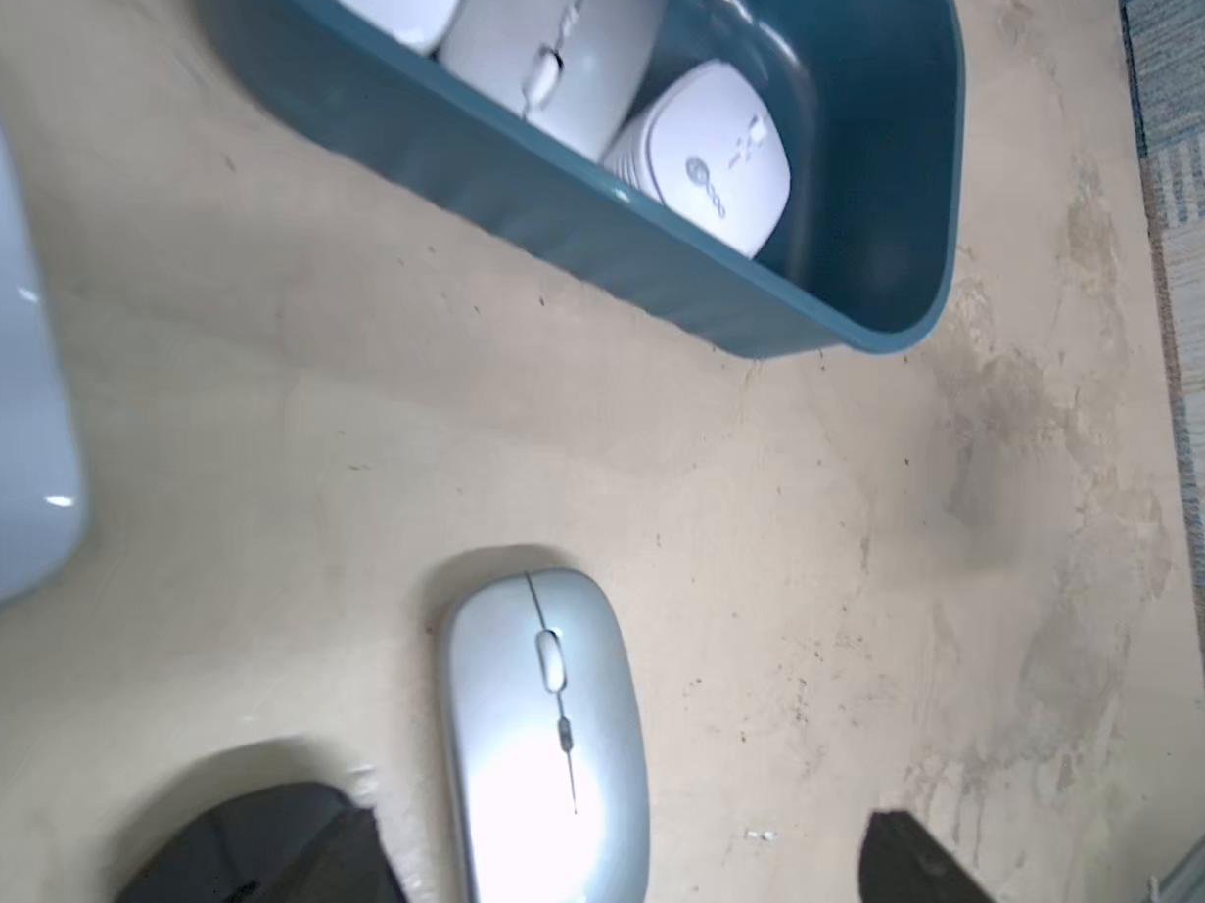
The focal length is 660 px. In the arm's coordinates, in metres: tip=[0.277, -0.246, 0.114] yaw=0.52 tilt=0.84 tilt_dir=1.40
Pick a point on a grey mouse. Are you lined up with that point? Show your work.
Grey mouse: at (532, 651)
Spot straight below the gripper: (439, 734)
Gap right in the image ≈ 0.024 m
Gap up in the image ≈ 0.016 m
Image right, in the arm's axes = (cos(yaw), sin(yaw)) = (cos(0.52), sin(0.52)) = (0.868, 0.497)
Image up, in the arm's axes = (-sin(yaw), cos(yaw)) = (-0.497, 0.868)
Move = gap right × image right + gap up × image up = 0.024 × (0.868, 0.497) + 0.016 × (-0.497, 0.868) = (0.013, 0.026) m
Goal = tip + move = (0.277, -0.246) + (0.013, 0.026) = (0.290, -0.220) m
Length of the move = √(0.013² + 0.026²) = 0.029 m
Lined up (within 0.02 m)? 0.029 ≥ 0.02, so no
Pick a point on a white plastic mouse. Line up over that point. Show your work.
White plastic mouse: at (701, 154)
Spot straight below the gripper: (439, 734)
Gap right in the image ≈ 0.071 m
Gap up in the image ≈ 0.158 m
Image right, in the arm's axes = (cos(yaw), sin(yaw)) = (cos(0.52), sin(0.52)) = (0.868, 0.497)
Image up, in the arm's axes = (-sin(yaw), cos(yaw)) = (-0.497, 0.868)
Move = gap right × image right + gap up × image up = 0.071 × (0.868, 0.497) + 0.158 × (-0.497, 0.868) = (-0.017, 0.172) m
Goal = tip + move = (0.277, -0.246) + (-0.017, 0.172) = (0.260, -0.074) m
Length of the move = √((-0.017)² + 0.172²) = 0.173 m
Lined up before the move (within 0.02 m)? 0.173 ≥ 0.02, so no
